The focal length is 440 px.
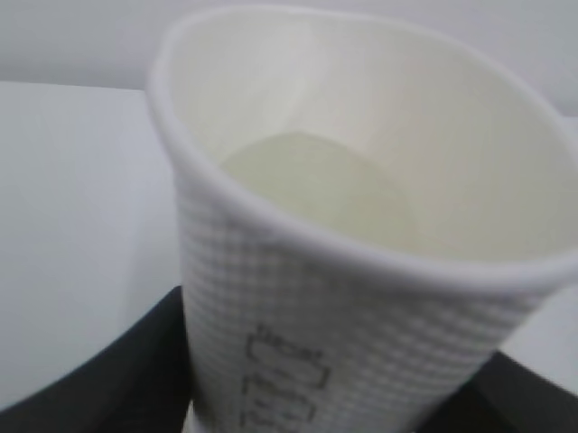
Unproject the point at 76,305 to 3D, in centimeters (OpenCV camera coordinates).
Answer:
(-8.0, 3.9, 16.9)

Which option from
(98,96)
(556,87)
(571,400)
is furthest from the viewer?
(556,87)

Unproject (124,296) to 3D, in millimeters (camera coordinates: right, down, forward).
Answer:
(-65, 37, 175)

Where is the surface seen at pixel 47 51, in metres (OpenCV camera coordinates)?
(-0.160, -0.100, 0.297)

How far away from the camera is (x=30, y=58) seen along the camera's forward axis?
298 mm

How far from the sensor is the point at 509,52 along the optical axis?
1.122ft

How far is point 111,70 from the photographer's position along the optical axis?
1.023 ft

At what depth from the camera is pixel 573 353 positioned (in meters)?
0.186

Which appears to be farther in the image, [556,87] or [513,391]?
[556,87]

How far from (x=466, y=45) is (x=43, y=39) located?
29.4cm

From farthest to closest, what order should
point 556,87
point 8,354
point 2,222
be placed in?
point 556,87
point 2,222
point 8,354

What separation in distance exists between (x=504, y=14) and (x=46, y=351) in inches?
13.51

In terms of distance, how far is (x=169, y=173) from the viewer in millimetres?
233

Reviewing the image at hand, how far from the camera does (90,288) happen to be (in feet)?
0.577

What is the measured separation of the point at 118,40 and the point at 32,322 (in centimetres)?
20.5

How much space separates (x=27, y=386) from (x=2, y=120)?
162mm

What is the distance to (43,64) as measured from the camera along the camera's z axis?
0.992 ft

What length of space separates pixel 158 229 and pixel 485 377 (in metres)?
0.161

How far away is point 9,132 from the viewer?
0.238 m

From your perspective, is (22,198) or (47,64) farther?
(47,64)

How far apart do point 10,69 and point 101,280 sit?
20.5 centimetres

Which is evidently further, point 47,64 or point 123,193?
point 47,64

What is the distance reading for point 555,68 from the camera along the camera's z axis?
0.357 meters
